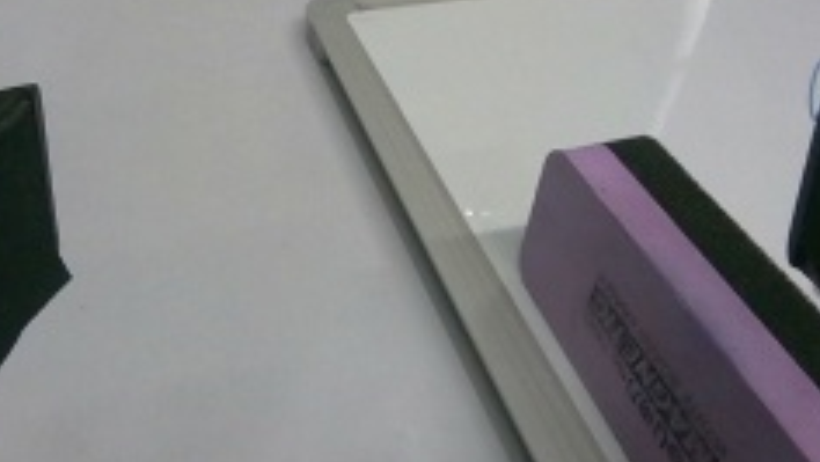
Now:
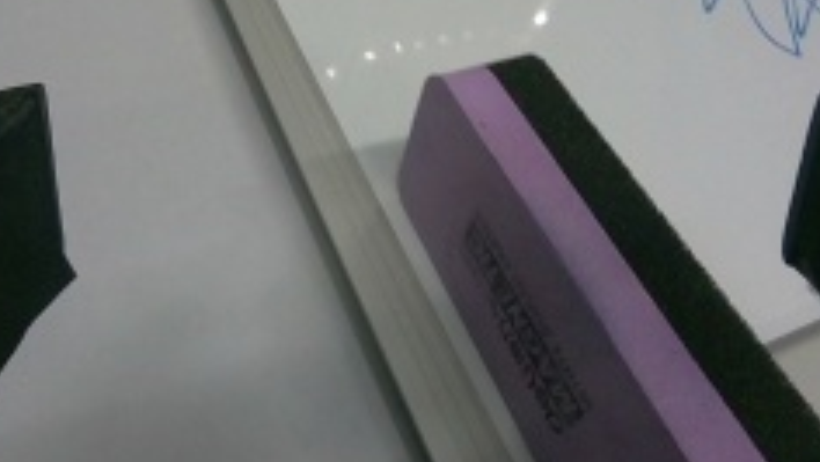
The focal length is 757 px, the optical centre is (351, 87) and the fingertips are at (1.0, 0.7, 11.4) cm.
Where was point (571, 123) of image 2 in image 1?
[687, 192]
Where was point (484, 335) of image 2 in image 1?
[611, 401]
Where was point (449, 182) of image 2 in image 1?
[571, 249]
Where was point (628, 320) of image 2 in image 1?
[757, 358]
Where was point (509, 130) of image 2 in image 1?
[628, 195]
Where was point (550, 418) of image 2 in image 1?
out of view
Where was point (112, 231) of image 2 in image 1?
[250, 303]
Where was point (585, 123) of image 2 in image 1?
[703, 191]
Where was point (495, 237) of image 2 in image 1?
[619, 296]
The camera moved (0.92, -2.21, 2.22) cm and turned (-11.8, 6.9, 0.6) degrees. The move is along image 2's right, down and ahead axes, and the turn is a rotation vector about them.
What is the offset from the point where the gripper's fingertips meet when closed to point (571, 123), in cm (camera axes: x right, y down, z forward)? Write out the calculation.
In image 1: (687, 192)
Lens distortion: small
With the camera's turn undone = (687, 192) rotated by (11.8, -6.9, -0.6) degrees = (581, 31)
Disparity in y = 31 - 123 = -92 px
Pixels from centre = 31 - 87 = -56 px
Depth = (focal length * move down - pixels from centre * move ahead) / disparity = (757 * (-2.21) - (-56) * 2.22) / (-92) = (-1672.97 - (-124.32)) / (-92) = -1548.65 / (-92) = 16.8 cm
Right of the camera = (x - centre x) * depth / focal length = (571 - 351) * 16.8 / 757 = 4.9 cm
Down from the camera = (y - centre y) * depth / focal length = (123 - 87) * 16.8 / 757 = 0.8 cm
Offset = (right, down, depth) - fingertips = (4.9, 0.8, 16.8) - (1.0, 0.7, 11.4) = (3.9, 0.1, 5.4) cm
Between the fingers? no
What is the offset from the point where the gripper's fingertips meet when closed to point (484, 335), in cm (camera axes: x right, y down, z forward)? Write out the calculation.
In image 1: (611, 401)
Lens distortion: small
With the camera's turn undone = (611, 401) rotated by (11.8, -6.9, -0.6) degrees = (503, 221)
Disparity in y = 221 - 335 = -114 px
Pixels from centre = 221 - 87 = 134 px
Depth = (focal length * move down - pixels from centre * move ahead) / disparity = (757 * (-2.21) - 134 * 2.22) / (-114) = (-1672.97 - 297.48) / (-114) = -1970.45 / (-114) = 17.3 cm
Right of the camera = (x - centre x) * depth / focal length = (484 - 351) * 17.3 / 757 = 3.0 cm
Down from the camera = (y - centre y) * depth / focal length = (335 - 87) * 17.3 / 757 = 5.7 cm
Offset = (right, down, depth) - fingertips = (3.0, 5.7, 17.3) - (1.0, 0.7, 11.4) = (2.0, 5.0, 5.9) cm
Between the fingers? no
